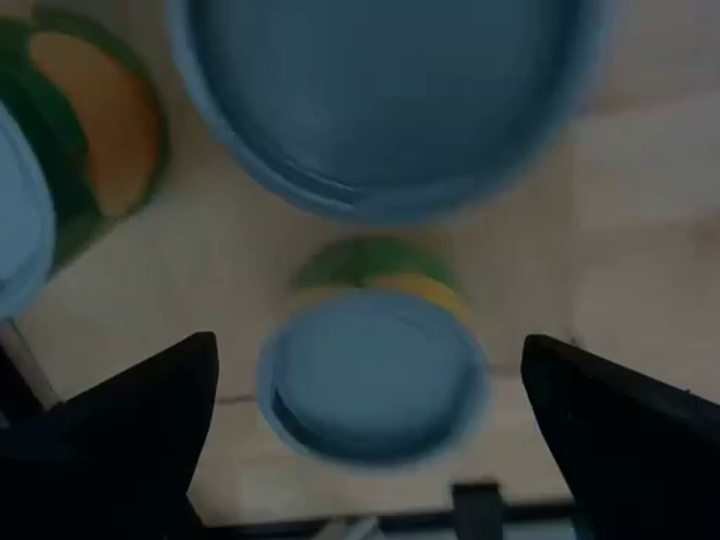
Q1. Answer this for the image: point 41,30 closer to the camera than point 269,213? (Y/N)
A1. Y

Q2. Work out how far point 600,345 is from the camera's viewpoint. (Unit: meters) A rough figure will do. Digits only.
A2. 0.22

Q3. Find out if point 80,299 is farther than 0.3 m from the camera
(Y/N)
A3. N

